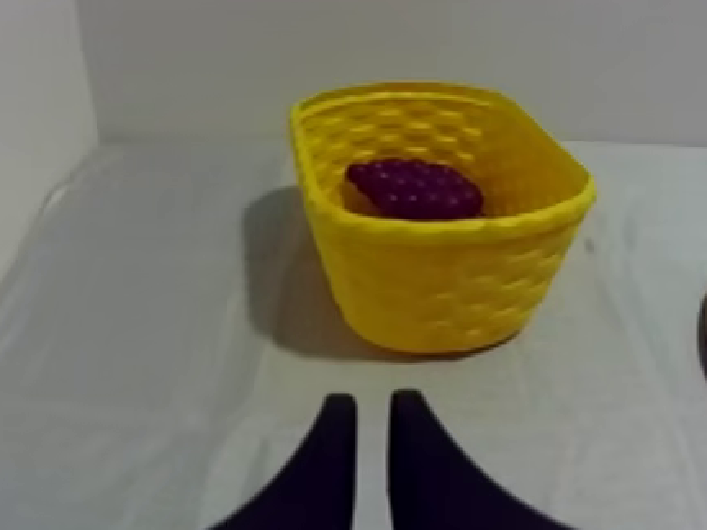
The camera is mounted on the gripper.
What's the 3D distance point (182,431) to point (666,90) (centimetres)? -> About 62 cm
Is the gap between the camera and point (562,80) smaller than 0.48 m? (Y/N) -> N
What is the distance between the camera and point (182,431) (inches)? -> About 15 in
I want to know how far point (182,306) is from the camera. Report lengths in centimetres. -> About 47 cm
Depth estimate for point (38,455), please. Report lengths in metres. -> About 0.36 m
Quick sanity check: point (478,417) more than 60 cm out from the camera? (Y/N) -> N
